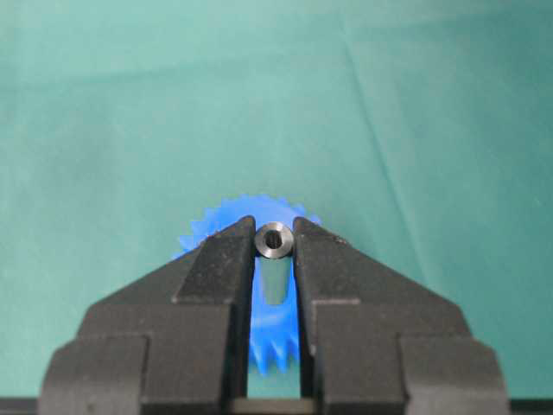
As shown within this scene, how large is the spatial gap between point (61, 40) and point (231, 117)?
13.2 cm

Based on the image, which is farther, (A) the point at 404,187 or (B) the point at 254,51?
(B) the point at 254,51

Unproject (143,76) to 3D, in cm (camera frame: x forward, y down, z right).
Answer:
(35.5, -8.8, -8.2)

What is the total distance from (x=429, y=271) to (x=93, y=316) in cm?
22.6

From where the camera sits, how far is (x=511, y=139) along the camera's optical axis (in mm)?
324

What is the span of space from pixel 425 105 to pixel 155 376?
294 mm

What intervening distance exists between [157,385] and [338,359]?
2.6 centimetres

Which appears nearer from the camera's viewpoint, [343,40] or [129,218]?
[129,218]

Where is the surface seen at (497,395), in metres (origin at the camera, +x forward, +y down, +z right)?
(0.079, 0.025, 0.032)

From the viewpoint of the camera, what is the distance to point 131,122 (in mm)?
339

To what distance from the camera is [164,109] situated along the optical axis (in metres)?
0.34

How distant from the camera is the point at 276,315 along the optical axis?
0.23 metres

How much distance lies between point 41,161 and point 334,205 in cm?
17.2

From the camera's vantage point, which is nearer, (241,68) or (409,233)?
(409,233)

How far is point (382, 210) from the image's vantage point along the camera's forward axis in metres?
0.30

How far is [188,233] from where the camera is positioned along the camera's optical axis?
11.91 inches

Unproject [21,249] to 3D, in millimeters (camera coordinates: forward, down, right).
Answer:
(301, 18, -135)

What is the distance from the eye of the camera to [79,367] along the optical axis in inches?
3.10

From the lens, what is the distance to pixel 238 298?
0.11 meters

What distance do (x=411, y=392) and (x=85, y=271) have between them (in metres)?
0.25

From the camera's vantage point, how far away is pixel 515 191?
1.011ft
